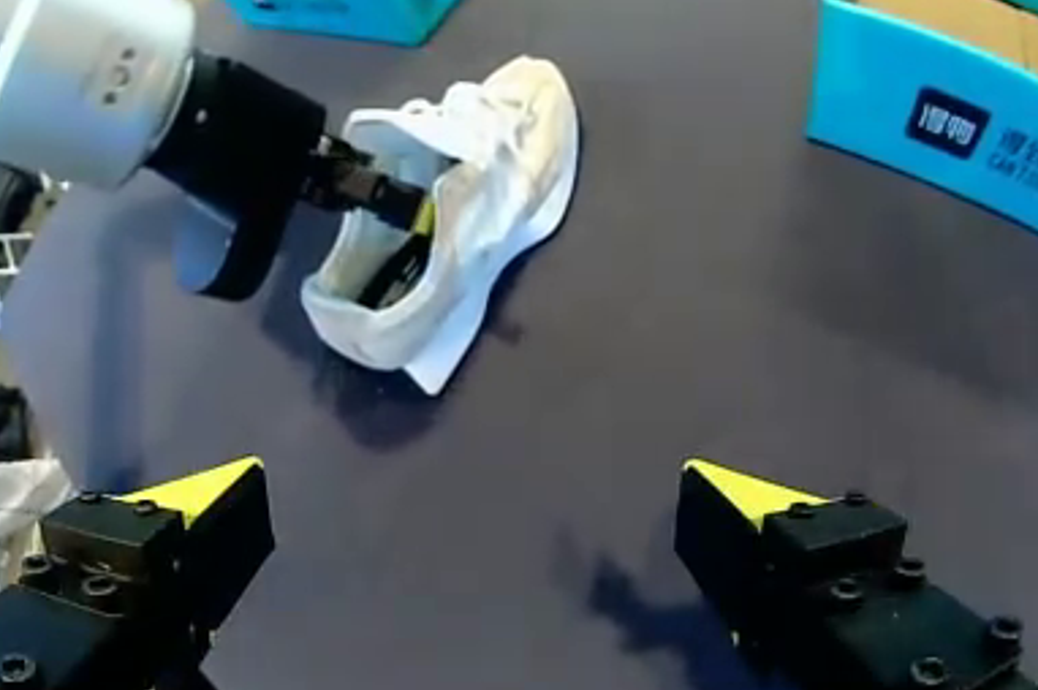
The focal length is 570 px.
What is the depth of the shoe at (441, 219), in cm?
40.5
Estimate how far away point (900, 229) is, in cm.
33.8
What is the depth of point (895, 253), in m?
0.333
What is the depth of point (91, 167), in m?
0.194
